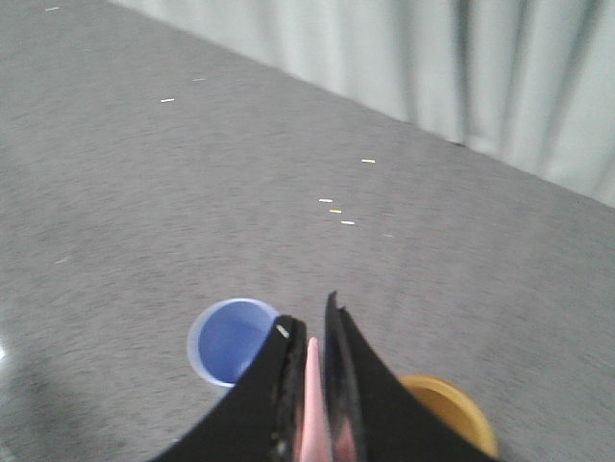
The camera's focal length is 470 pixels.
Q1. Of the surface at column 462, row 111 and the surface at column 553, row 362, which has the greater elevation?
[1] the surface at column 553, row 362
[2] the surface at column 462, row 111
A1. 2

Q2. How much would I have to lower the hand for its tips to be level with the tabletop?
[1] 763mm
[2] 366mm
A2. 2

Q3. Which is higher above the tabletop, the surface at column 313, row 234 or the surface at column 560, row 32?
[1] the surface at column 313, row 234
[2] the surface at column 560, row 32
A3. 2

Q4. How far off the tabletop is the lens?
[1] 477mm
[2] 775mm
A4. 1

